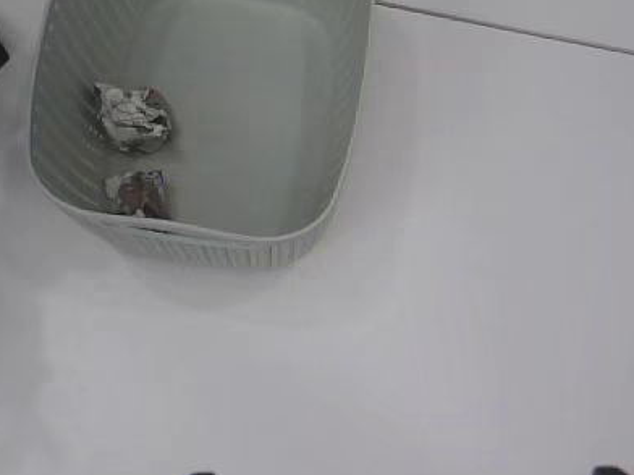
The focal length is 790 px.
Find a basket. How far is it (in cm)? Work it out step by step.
Location: (196, 228)
Edges: (29, 118), (355, 118)
Apparent size = 355 - 29 = 326 px
Actual size ≈ 16.3 cm
Depth = focal length * actual size / apparent size = 790 * 16.3 / 326 = 39.5 cm
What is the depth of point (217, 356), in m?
0.452
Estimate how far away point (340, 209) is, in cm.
48.4
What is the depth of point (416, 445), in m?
0.454
